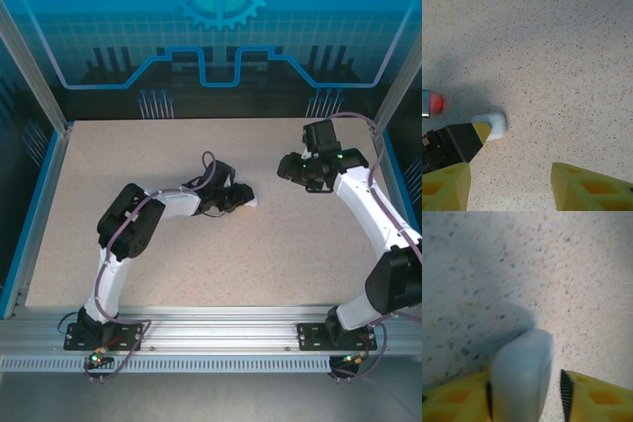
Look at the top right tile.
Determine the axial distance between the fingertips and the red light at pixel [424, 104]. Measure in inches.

Around 5.7 in forward.

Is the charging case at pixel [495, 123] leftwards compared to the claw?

Yes.

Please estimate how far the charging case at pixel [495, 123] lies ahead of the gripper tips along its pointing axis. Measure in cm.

Looks like 18.0 cm.

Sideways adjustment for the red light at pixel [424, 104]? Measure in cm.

Roughly 11.7 cm left.

